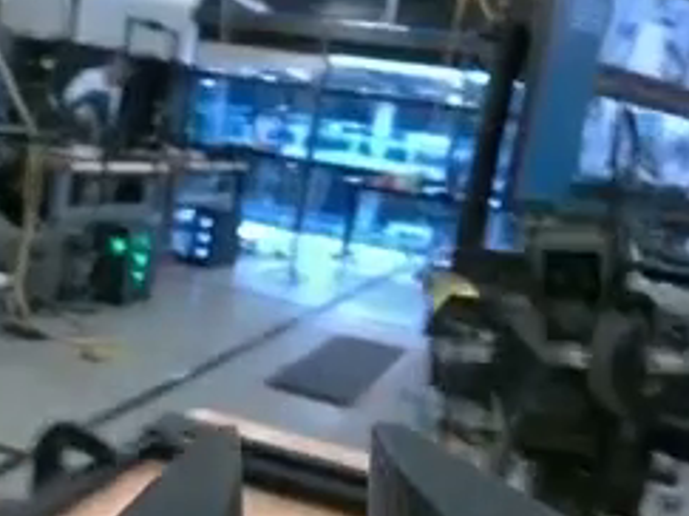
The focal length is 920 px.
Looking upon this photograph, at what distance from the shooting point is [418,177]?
19.102 feet

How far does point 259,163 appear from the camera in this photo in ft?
19.51

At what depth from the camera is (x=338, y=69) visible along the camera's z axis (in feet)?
19.21

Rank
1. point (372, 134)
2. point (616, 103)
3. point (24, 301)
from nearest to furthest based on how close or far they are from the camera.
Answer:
point (616, 103) → point (24, 301) → point (372, 134)

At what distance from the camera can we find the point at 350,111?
19.191 feet

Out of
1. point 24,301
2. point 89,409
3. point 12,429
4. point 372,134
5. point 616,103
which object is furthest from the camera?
point 372,134

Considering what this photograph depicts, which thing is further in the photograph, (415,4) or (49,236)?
(415,4)

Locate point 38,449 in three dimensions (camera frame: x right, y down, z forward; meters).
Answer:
(-0.271, 0.169, 0.778)

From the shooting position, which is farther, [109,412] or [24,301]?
[24,301]

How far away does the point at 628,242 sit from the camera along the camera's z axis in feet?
2.19

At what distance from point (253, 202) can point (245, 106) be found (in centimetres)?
62.1

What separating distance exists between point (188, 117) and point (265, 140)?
1.743 feet

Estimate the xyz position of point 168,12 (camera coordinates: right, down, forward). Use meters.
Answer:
(-1.161, -1.603, 5.963)

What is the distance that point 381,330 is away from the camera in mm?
5584

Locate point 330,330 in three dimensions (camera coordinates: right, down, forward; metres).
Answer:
(-0.101, 0.427, 5.431)

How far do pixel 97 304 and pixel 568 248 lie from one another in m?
4.72

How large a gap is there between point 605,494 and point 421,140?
201.74 inches

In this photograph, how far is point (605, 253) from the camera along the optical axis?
0.65 m

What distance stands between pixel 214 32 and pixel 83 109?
119.3cm

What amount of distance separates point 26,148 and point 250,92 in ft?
5.48

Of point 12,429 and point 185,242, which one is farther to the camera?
point 185,242

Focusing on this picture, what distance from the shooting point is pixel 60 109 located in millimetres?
5126

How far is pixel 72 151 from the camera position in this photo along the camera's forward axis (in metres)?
4.98
